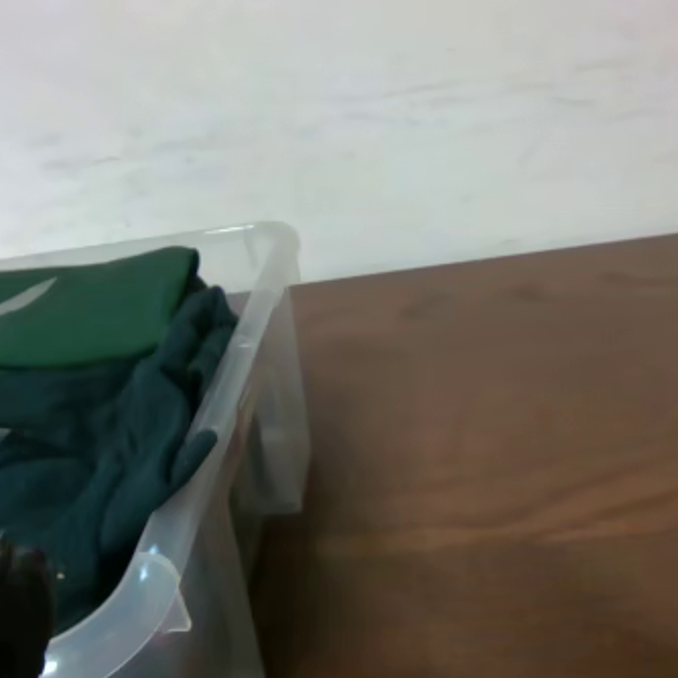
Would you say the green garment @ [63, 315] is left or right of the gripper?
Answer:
left
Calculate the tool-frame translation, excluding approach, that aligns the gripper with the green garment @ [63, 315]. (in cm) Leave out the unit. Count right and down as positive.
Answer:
(-13.9, 3.0)
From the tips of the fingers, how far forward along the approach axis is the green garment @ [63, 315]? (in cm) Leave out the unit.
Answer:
20.0
